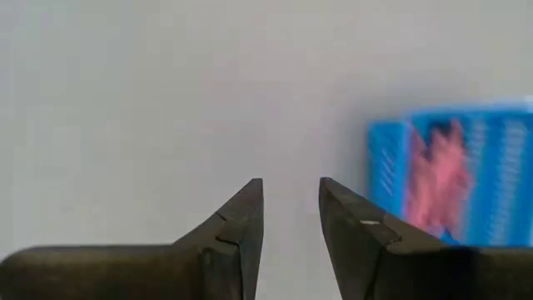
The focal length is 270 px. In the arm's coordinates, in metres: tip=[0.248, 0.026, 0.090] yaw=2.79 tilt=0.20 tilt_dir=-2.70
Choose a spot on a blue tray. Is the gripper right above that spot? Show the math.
Blue tray: at (466, 174)
Going straight down, the gripper lands at: (261, 146)
Offset right in the picture ≈ 0.159 m
Offset up in the picture ≈ -0.022 m
Picture right, in the arm's axes = (cos(yaw), sin(yaw)) = (cos(2.79), sin(2.79)) = (-0.939, 0.344)
Picture up, in the arm's axes = (-sin(yaw), cos(yaw)) = (-0.344, -0.939)
Move = offset right · picture right + offset up · picture up = 0.159 · (-0.939, 0.344) + (-0.022) · (-0.344, -0.939) = (-0.142, 0.075) m
Goal = tip + move = (0.248, 0.026) + (-0.142, 0.075) = (0.106, 0.101) m
Distance to move = √((-0.142)² + 0.075²) = 0.161 m
Lined up (within 0.02 m)? 0.161 ≥ 0.02, so no
